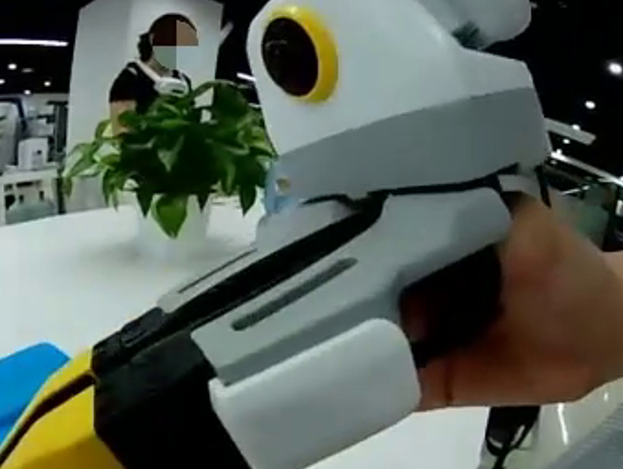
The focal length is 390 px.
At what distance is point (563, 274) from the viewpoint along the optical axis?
86mm

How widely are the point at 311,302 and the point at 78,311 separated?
48.5cm

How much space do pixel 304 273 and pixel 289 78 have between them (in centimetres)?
5.4

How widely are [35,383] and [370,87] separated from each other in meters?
0.337

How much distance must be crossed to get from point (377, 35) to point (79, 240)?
0.853 m

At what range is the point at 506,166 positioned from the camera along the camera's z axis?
7.7 cm

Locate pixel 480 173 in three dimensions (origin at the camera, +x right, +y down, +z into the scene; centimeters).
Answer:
(3.5, -1.4, 7.4)

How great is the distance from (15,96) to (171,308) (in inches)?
230.18

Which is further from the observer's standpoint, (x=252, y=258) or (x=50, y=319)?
(x=50, y=319)

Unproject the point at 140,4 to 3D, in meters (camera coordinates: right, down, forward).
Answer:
(-1.199, -1.928, 2.487)

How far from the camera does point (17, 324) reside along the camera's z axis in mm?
371

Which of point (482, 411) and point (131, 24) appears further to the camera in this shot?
point (131, 24)

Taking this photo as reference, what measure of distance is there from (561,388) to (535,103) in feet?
0.279

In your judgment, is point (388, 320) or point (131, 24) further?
point (131, 24)

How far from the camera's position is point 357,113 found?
8.8 cm

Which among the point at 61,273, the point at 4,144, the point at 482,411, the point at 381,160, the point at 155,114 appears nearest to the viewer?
the point at 381,160

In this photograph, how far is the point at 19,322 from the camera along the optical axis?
14.76 inches

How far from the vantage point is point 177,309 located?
9.1 centimetres

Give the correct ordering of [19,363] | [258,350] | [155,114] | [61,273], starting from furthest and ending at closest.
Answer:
1. [155,114]
2. [61,273]
3. [19,363]
4. [258,350]

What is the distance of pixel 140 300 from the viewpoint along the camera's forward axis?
0.499 m

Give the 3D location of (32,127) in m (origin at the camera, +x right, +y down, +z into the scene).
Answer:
(-3.711, -1.763, 4.271)

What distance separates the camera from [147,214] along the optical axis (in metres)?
0.650

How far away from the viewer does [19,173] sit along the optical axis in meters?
2.084
